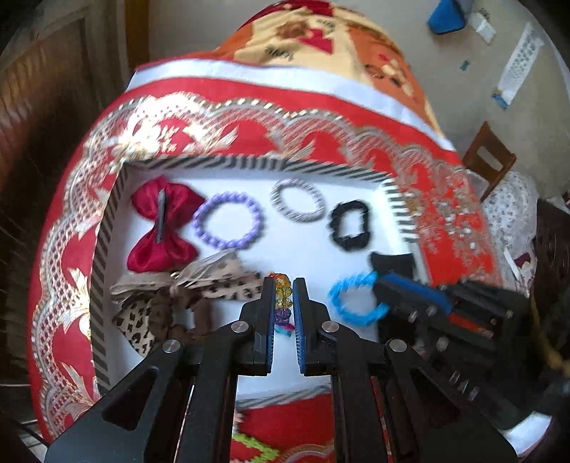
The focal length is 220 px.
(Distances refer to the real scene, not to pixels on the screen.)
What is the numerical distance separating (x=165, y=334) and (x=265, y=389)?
0.096 metres

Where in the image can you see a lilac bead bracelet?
[229, 220]

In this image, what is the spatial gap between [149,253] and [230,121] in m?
0.196

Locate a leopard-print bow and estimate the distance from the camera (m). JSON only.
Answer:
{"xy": [199, 284], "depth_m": 0.161}

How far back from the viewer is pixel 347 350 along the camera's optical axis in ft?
0.212

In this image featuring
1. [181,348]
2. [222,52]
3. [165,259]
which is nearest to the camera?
[181,348]

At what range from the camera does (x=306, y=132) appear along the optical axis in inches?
11.27

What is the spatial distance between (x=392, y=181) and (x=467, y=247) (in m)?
0.238

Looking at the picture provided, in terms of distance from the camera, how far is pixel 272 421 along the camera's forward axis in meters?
0.141

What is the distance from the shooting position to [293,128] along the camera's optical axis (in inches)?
11.09

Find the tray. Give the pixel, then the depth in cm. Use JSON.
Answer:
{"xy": [249, 163], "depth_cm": 22.5}

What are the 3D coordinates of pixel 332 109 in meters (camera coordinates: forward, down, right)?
(0.301, -0.188, 0.074)

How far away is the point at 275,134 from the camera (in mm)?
274

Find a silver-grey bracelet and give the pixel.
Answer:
(297, 206)

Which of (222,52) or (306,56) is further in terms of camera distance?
(306,56)

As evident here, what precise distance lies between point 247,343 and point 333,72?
0.403m

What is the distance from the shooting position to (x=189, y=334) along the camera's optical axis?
14.5cm

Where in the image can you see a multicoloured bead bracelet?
[281,297]

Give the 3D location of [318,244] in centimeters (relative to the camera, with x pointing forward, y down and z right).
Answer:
(23.3, 1.4, 3.6)

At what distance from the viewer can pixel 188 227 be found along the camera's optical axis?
20.2cm

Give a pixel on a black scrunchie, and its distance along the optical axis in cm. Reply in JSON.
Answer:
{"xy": [350, 227], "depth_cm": 25.4}

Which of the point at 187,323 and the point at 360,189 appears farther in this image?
the point at 360,189

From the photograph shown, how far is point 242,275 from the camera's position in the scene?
172 mm
